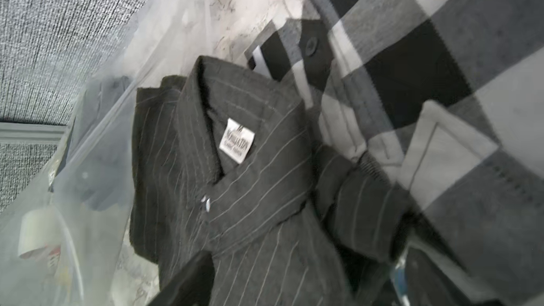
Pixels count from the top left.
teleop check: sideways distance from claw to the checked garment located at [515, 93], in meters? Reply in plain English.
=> The off-center distance of the checked garment located at [515, 93] from the gripper centerline is 0.072 meters to the right.
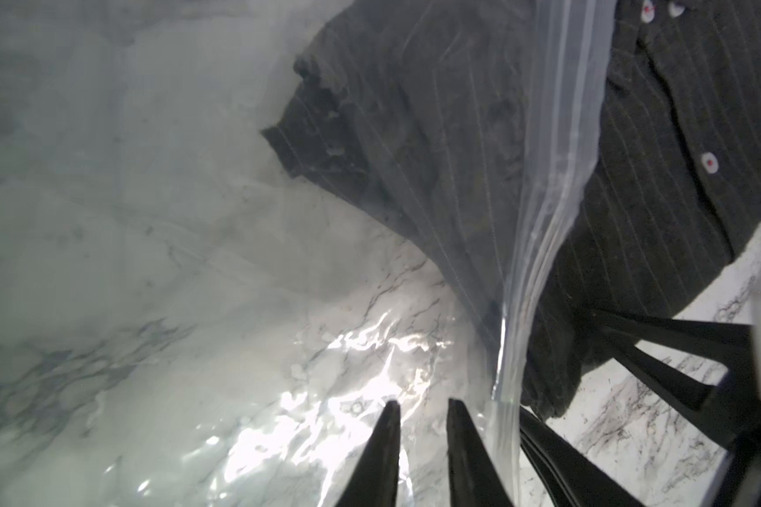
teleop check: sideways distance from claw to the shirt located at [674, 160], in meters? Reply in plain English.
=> The off-center distance of the shirt located at [674, 160] from the gripper centerline is 0.145 meters to the right.
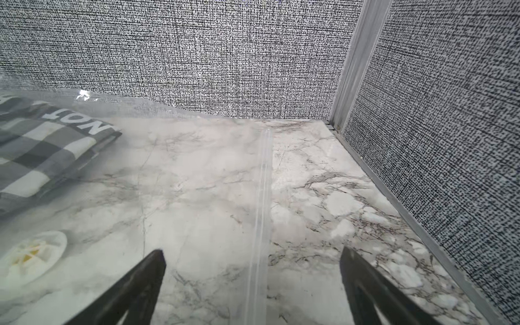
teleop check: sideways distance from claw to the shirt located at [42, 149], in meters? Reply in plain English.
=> The off-center distance of the shirt located at [42, 149] from the gripper centerline is 0.290 meters to the left.
